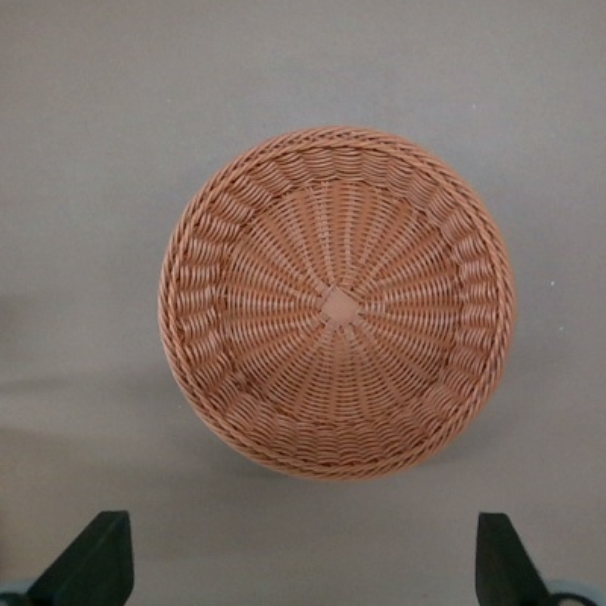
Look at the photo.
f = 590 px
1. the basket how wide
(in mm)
291
